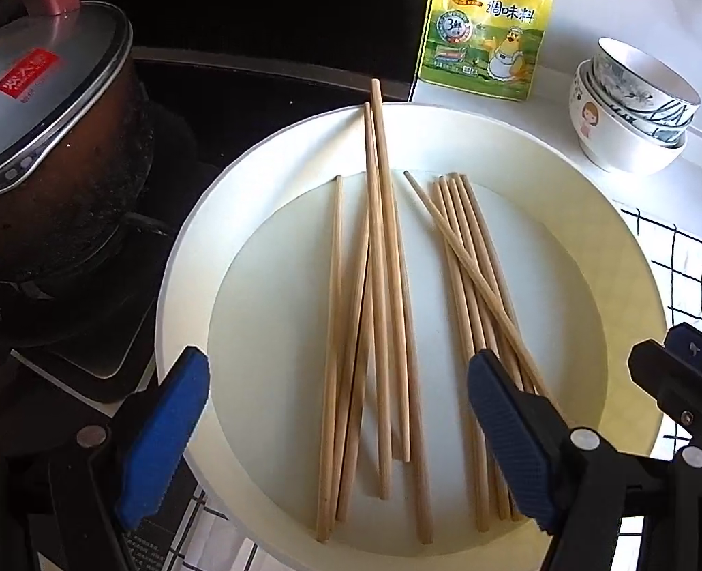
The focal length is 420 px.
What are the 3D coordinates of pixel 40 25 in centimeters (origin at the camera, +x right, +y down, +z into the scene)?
(-18.9, -15.2, 16.2)

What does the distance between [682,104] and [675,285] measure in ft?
0.53

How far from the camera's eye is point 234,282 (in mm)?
257

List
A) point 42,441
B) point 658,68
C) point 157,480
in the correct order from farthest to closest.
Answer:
point 658,68 → point 42,441 → point 157,480

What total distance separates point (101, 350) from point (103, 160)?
0.13 meters

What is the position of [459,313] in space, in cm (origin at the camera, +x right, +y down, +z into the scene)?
(6.8, 1.8, 25.4)

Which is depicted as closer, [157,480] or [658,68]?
[157,480]

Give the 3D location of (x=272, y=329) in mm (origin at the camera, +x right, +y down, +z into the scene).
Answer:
(-46, 26, 245)

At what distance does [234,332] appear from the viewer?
24.2 centimetres

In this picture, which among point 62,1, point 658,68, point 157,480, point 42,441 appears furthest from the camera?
point 658,68

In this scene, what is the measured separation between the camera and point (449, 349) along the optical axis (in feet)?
0.81

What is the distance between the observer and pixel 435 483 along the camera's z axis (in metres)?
0.21

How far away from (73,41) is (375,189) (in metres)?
0.20

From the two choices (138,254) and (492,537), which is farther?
(138,254)

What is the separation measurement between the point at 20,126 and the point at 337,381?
211 mm

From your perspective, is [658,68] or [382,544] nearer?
[382,544]

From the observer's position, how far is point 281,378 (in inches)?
9.10

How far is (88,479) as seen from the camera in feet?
0.20

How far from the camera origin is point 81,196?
0.19m

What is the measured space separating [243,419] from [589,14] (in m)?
0.48

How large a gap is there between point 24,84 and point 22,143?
37 mm

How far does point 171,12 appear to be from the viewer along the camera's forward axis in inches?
14.14

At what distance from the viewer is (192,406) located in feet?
0.33
